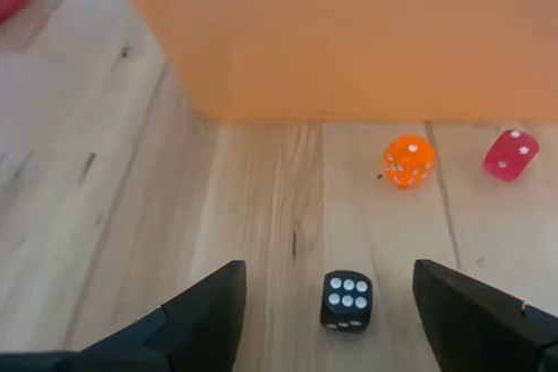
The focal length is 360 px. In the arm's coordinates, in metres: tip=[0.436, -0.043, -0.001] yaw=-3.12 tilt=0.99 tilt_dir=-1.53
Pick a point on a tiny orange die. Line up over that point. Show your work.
Tiny orange die: pixel (408, 160)
Going straight down, the gripper lands at: (335, 269)
Error right in the image ≈ 0.028 m
Error up in the image ≈ 0.040 m
Image right, in the arm's axes = (cos(yaw), sin(yaw)) = (cos(-3.12), sin(-3.12)) = (-1.000, -0.022)
Image up, in the arm's axes = (-sin(yaw), cos(yaw)) = (0.022, -1.000)
Move = error right × image right + error up × image up = 0.028 × (-1.000, -0.022) + 0.040 × (0.022, -1.000) = (-0.027, -0.041) m
Goal = tip + move = (0.436, -0.043) + (-0.027, -0.041) = (0.409, -0.084) m
Distance to move = √((-0.027)² + (-0.041)²) = 0.049 m
Lined up to begin with (within 0.02 m)? 0.049 ≥ 0.02, so no
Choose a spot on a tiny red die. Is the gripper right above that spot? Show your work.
Tiny red die: pixel (510, 154)
Going straight down, the gripper lands at: (335, 269)
Error right in the image ≈ 0.066 m
Error up in the image ≈ 0.045 m
Image right, in the arm's axes = (cos(yaw), sin(yaw)) = (cos(-3.12), sin(-3.12)) = (-1.000, -0.022)
Image up, in the arm's axes = (-sin(yaw), cos(yaw)) = (0.022, -1.000)
Move = error right × image right + error up × image up = 0.066 × (-1.000, -0.022) + 0.045 × (0.022, -1.000) = (-0.065, -0.046) m
Goal = tip + move = (0.436, -0.043) + (-0.065, -0.046) = (0.371, -0.089) m
Distance to move = √((-0.065)² + (-0.046)²) = 0.080 m
Lined up (within 0.02 m)? 0.080 ≥ 0.02, so no
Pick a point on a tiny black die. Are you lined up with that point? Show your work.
Tiny black die: pixel (345, 300)
Going straight down, the gripper lands at: (335, 269)
Error right in the image ≈ 0.003 m
Error up in the image ≈ -0.010 m
Image right, in the arm's axes = (cos(yaw), sin(yaw)) = (cos(-3.12), sin(-3.12)) = (-1.000, -0.022)
Image up, in the arm's axes = (-sin(yaw), cos(yaw)) = (0.022, -1.000)
Move = error right × image right + error up × image up = 0.003 × (-1.000, -0.022) + (-0.010) × (0.022, -1.000) = (-0.003, 0.010) m
Goal = tip + move = (0.436, -0.043) + (-0.003, 0.010) = (0.433, -0.033) m
Distance to move = √((-0.003)² + 0.010²) = 0.010 m
Lined up (within 0.02 m)? 0.010 < 0.02, so yes
